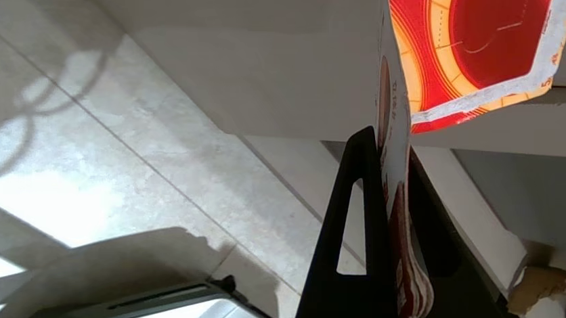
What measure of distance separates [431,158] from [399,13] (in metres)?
0.40

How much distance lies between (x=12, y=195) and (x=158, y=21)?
35.2 cm

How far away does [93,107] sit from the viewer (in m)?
0.72

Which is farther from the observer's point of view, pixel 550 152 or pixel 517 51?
pixel 550 152

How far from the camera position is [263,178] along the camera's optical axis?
0.87 m

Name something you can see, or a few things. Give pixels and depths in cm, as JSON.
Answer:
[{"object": "wrapper", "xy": [481, 28], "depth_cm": 12.8}]

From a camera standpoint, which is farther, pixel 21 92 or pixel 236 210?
pixel 236 210

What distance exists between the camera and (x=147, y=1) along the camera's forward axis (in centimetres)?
53.0

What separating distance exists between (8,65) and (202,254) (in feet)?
1.39

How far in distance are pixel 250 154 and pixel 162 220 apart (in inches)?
7.63

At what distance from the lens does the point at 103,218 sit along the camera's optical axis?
29.71 inches

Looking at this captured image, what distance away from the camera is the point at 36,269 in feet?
2.36

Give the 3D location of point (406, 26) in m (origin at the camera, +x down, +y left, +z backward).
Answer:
(-0.037, -0.035, -0.120)

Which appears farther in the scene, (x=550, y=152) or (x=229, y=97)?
(x=229, y=97)

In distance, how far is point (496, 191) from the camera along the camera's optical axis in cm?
48.8

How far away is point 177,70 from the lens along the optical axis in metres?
0.68

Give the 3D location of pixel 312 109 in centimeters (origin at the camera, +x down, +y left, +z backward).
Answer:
(-5.4, -3.4, -48.6)

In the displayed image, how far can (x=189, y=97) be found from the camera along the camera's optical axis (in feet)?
2.52
